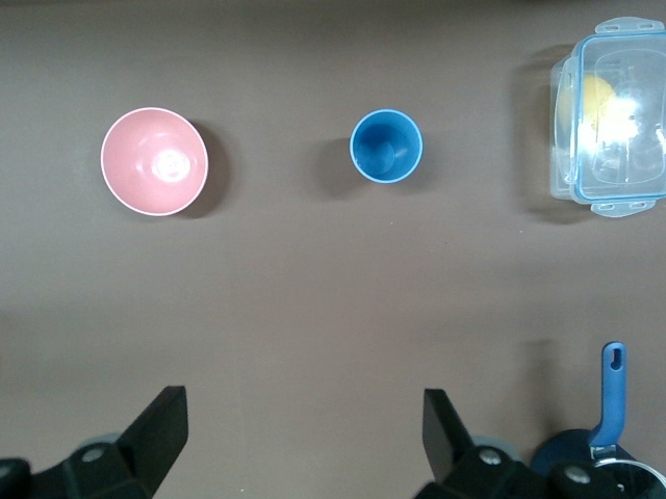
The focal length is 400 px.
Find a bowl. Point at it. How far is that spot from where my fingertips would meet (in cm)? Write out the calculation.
Where the fingertips would meet: at (309, 397), depth ≈ 16.4 cm
Bowl: at (153, 151), depth ≈ 54.7 cm
Ahead = object depth - fingertip depth = 54.7 - 16.4 = 38.3 cm
Right of the fingertips ≈ -23.8 cm
Down from the fingertips ≈ -19.6 cm
Distance = sqrt(ahead^2 + right^2 + down^2) = sqrt(38.3^2 + (-23.8)^2 + (-19.6)^2) = 49.2 cm
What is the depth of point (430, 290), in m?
0.594
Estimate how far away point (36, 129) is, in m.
0.554
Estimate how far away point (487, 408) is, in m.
0.619
